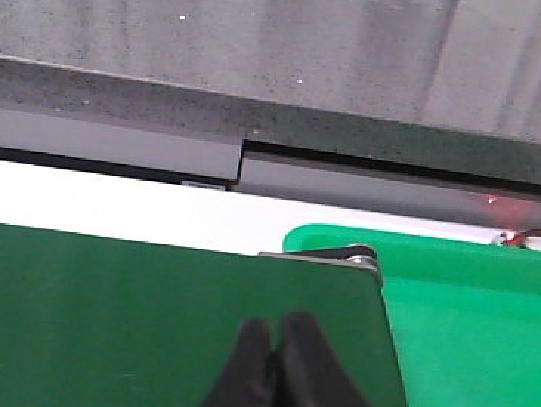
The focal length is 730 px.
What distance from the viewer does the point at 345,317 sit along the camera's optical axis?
0.413 meters

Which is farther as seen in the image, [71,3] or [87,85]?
[71,3]

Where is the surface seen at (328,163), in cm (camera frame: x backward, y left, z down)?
(-63.4, -5.1, -3.5)

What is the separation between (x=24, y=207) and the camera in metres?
0.561

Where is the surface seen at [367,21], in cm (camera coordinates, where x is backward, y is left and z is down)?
(-81.8, -11.0, -20.6)

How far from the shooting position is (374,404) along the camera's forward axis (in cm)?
36.2

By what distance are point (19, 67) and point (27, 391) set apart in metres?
0.312

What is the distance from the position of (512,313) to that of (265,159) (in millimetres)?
233

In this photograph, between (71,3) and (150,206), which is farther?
(71,3)

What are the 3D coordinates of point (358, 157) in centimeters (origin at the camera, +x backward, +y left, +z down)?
(-63.6, -7.7, -4.0)

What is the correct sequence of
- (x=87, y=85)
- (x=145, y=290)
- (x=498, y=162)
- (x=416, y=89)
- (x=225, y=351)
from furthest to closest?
1. (x=416, y=89)
2. (x=498, y=162)
3. (x=87, y=85)
4. (x=145, y=290)
5. (x=225, y=351)

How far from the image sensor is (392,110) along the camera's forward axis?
0.611 metres

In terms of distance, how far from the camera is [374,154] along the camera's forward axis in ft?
2.009

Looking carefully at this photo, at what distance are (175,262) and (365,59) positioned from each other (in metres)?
0.363

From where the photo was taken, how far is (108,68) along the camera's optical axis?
22.79 inches

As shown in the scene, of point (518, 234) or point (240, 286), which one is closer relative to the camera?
point (240, 286)

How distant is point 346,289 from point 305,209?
205 mm

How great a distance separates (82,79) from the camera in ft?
1.874

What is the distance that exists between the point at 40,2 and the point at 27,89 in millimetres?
142

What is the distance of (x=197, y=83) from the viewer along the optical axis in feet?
1.923

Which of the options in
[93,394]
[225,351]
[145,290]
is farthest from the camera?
[145,290]

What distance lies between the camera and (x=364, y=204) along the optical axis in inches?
25.61

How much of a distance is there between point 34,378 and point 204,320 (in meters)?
0.091
